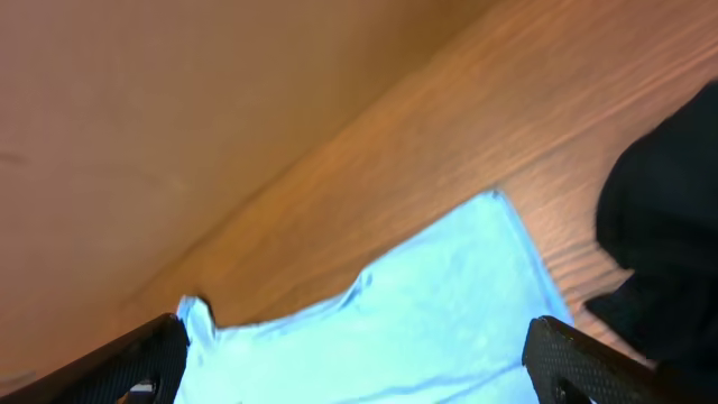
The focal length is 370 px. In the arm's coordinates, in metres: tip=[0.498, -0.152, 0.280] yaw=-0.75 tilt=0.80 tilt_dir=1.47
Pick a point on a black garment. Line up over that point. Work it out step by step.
Black garment: at (656, 214)
Going straight down, the gripper lands at: (518, 287)
Gap right in the picture ≈ 0.105 m
Gap up in the picture ≈ 0.059 m
Picture right, in the arm's axes = (cos(yaw), sin(yaw)) = (cos(-0.75), sin(-0.75)) = (0.732, -0.682)
Picture up, in the arm's axes = (-sin(yaw), cos(yaw)) = (0.682, 0.732)
Move = gap right × picture right + gap up × picture up = 0.105 × (0.732, -0.682) + 0.059 × (0.682, 0.732) = (0.117, -0.028) m
New position = tip + move = (0.498, -0.152) + (0.117, -0.028) = (0.615, -0.180) m
Length of the move = √(0.117² + (-0.028)²) = 0.120 m
Lined up before moving (within 0.02 m)? 0.120 ≥ 0.02, so no
